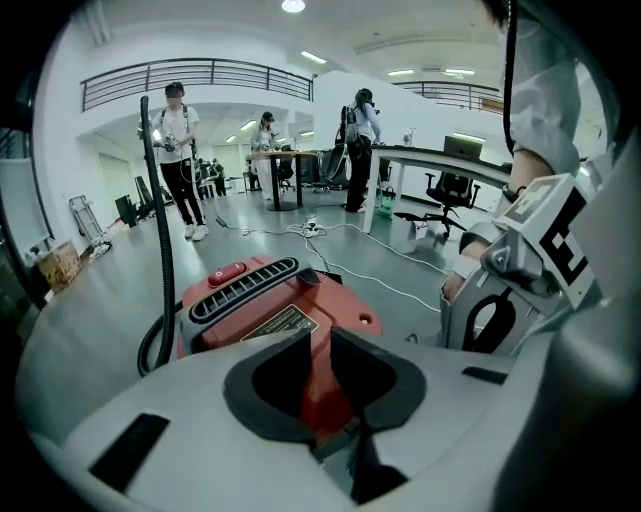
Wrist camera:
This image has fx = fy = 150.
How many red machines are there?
Just one.
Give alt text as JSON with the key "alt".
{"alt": "Fisheye view from a gripper facing a red machine with a black hose, in a white-walled workspace with people, tables and cables."}
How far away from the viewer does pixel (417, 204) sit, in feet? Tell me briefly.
Roughly 9.6 feet from the viewpoint.
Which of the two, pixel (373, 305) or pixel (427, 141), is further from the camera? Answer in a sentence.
I think pixel (427, 141).
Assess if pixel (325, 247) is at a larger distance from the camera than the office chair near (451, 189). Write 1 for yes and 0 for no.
0
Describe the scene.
A wide fisheye view shows a bright indoor workspace with a smooth grey-green floor, white walls and a railed upper level. A red machine with a black hose sits just beyond the dark gripper jaws, and white cables run across the floor behind it. Several people stand further back near tables and office chairs, and someone's arm is close by on the right.
